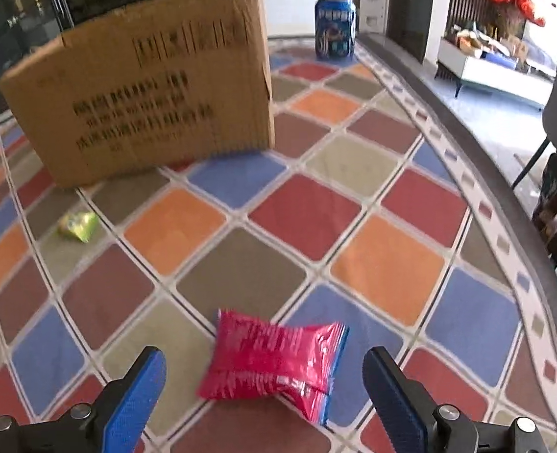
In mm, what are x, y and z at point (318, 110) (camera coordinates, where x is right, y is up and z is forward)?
(46, 134, 326)

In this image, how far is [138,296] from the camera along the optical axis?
7.53 inches

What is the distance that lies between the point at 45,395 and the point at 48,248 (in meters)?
0.140

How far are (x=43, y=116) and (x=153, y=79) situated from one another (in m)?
0.109

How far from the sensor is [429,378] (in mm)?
144

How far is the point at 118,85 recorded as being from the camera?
0.195 metres

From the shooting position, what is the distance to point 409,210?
22.9cm

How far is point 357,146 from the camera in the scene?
0.281 m

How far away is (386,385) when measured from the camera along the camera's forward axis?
0.273 feet

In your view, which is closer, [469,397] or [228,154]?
[469,397]

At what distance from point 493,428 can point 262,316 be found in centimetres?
14.4

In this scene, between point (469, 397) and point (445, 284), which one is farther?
point (445, 284)

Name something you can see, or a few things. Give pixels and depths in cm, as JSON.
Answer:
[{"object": "pink packet", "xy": [278, 365], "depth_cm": 13.4}]

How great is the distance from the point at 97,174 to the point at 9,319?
0.165 metres

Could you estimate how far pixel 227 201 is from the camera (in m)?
0.241

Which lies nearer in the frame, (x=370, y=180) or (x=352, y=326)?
(x=352, y=326)

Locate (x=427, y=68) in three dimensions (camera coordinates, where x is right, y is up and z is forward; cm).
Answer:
(132.4, 144.7, 220.7)

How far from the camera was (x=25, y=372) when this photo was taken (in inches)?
5.96
